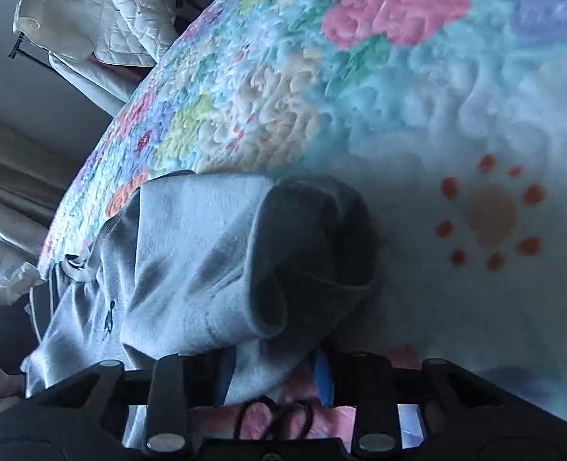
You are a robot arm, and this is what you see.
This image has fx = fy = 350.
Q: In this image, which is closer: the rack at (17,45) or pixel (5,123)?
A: rack at (17,45)
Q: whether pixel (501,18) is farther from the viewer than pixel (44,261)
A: no
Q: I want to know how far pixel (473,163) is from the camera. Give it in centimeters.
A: 13.7
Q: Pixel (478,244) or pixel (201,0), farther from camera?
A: pixel (201,0)
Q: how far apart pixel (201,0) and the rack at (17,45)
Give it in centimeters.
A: 74.3
